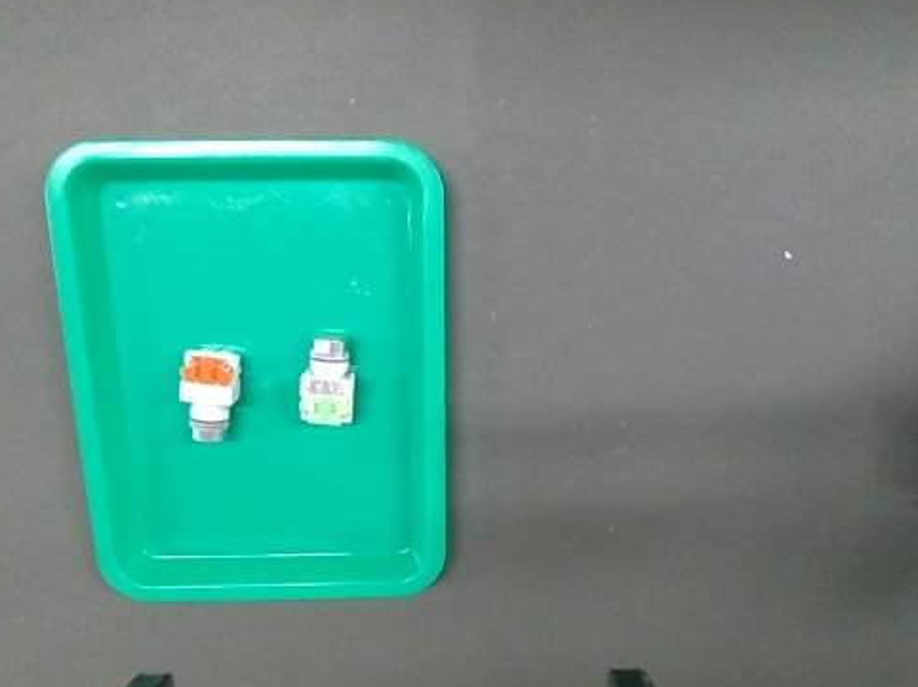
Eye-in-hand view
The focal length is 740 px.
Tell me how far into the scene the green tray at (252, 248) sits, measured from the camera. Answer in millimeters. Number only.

524

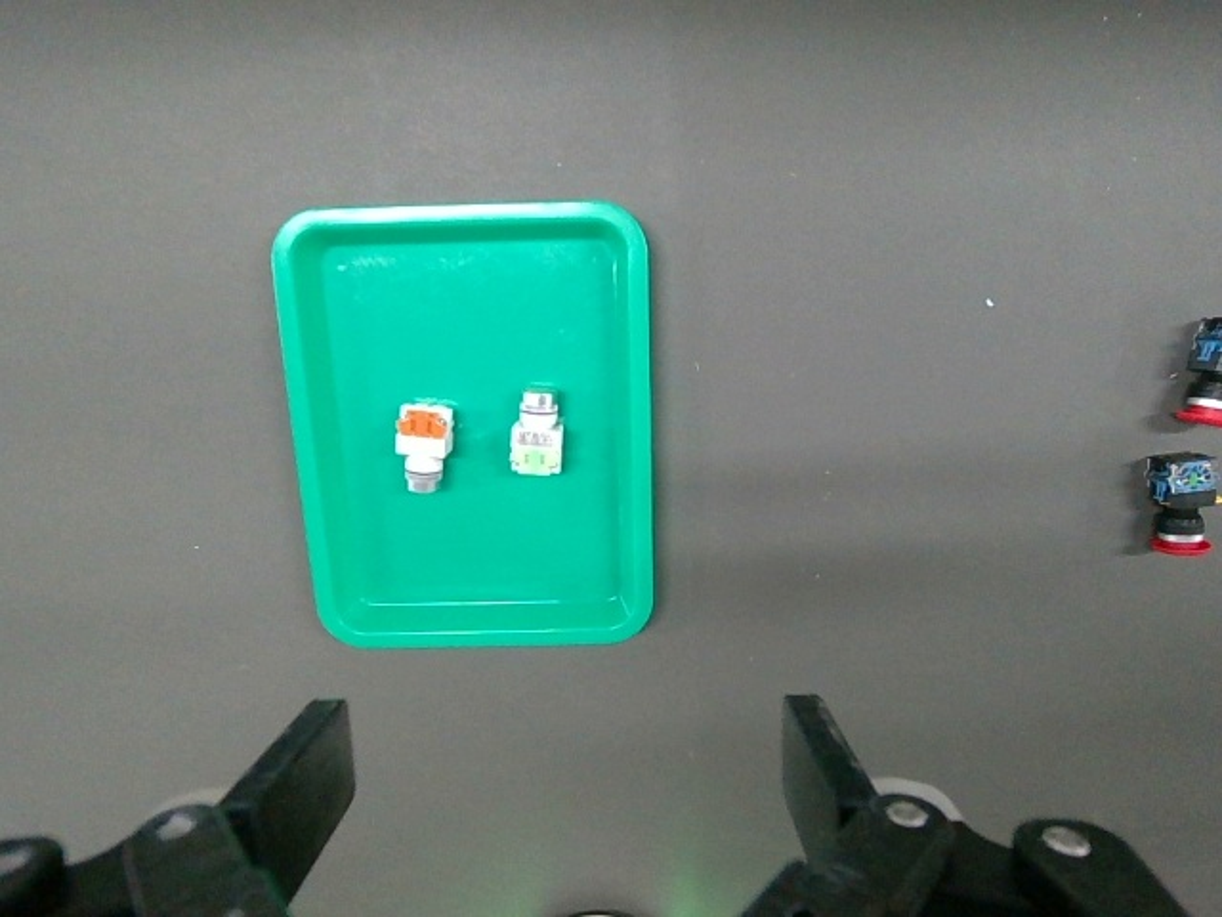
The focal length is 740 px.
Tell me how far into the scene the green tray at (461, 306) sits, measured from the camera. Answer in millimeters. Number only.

549

